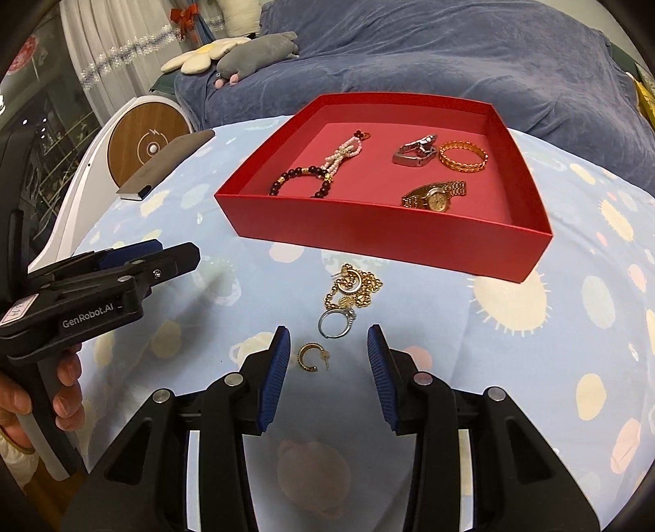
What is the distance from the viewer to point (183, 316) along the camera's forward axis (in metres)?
0.179

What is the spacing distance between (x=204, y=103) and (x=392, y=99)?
1.067 metres

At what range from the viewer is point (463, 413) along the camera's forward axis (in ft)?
0.201

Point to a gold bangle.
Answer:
[463, 158]

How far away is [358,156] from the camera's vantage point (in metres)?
0.266

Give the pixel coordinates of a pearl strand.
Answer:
[342, 158]

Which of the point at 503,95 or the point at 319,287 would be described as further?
the point at 503,95

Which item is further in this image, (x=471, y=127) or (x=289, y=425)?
(x=471, y=127)

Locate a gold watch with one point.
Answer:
(434, 195)

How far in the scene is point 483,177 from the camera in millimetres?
209

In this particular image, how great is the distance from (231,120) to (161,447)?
1.153 meters

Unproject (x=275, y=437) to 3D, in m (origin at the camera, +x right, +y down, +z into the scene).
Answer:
(-0.029, 0.097, 0.116)

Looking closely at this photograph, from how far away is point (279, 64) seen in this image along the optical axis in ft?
2.858

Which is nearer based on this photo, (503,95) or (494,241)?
(494,241)

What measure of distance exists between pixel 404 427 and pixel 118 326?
118mm

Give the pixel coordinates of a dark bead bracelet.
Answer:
(301, 180)

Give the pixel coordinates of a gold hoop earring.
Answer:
[311, 357]

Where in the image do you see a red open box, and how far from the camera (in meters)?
(369, 235), 0.162 meters

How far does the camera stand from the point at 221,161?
1.106 ft

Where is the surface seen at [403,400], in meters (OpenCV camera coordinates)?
(0.024, 0.042, 0.069)

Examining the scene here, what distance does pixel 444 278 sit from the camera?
157 millimetres

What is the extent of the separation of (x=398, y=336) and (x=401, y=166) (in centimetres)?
17.8

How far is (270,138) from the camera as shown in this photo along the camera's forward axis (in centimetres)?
23.2
